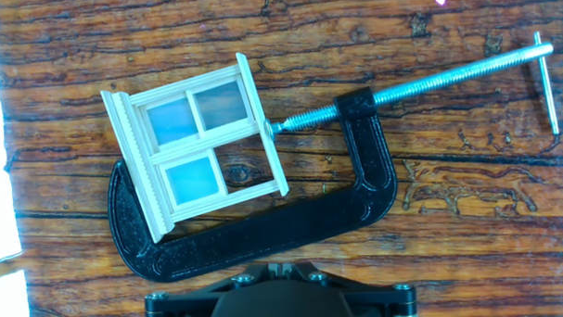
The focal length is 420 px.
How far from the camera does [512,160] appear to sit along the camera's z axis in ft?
1.379

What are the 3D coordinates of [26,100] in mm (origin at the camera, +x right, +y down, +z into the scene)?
(-271, -61, 448)

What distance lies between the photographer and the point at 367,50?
42.2 cm

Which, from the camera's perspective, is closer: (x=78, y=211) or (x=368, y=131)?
(x=368, y=131)

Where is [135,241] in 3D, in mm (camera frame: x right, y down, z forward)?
(-151, 86, 436)

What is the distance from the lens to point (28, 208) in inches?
17.98

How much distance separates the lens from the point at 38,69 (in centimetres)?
44.6

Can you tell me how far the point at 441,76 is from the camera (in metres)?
0.400

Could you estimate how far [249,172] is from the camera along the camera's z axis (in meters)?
0.439

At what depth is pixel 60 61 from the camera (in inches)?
17.48

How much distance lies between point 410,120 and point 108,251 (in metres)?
0.347

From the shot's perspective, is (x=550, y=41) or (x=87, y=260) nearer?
(x=550, y=41)

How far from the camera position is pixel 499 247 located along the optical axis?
427 mm

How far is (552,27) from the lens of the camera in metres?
0.409

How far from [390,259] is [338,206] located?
0.272 feet

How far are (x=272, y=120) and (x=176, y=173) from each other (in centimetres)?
11.3

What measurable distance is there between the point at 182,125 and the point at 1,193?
216 millimetres

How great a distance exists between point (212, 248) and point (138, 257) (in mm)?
79

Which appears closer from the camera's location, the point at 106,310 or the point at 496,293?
the point at 496,293

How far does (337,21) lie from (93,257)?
0.358 m

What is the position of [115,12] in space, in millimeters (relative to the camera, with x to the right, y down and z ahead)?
(-171, -150, 436)
